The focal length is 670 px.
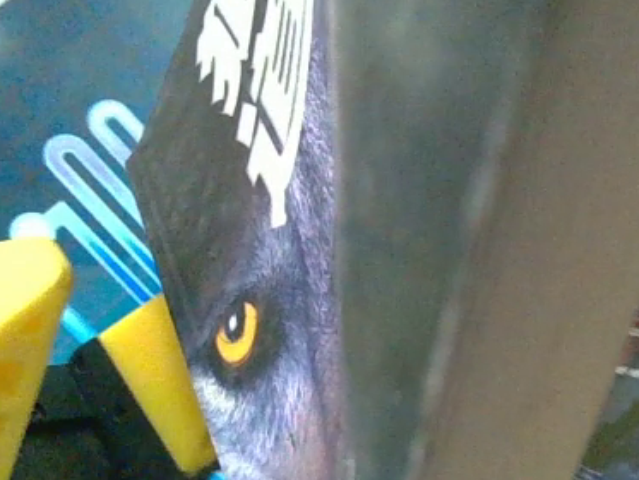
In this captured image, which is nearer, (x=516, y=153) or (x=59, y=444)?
(x=516, y=153)

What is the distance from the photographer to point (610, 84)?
3.7 centimetres

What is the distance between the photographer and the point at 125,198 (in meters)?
0.71

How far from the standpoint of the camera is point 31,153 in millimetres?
702

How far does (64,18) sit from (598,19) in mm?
758

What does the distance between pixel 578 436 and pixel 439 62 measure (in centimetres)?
2.8

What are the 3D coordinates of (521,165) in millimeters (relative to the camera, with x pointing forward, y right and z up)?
(38, 11, 4)

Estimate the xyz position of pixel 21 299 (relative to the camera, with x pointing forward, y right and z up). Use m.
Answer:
(0.151, -0.063, -0.013)

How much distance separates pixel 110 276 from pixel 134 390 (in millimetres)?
500

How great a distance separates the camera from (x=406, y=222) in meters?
0.04

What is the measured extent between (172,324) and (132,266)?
50.9 cm

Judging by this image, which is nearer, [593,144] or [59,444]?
[593,144]

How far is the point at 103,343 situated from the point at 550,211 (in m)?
0.21

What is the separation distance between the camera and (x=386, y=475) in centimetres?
4.5

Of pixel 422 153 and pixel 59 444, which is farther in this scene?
pixel 59 444

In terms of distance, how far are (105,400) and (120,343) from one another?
0.067 ft

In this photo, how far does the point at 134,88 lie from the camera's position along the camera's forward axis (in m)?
0.72

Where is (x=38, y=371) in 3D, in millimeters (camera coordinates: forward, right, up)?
(158, -63, -30)

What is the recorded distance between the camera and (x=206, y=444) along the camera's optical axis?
0.20 metres

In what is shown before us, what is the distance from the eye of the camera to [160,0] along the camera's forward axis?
2.400 feet

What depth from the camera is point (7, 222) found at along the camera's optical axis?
0.69 meters
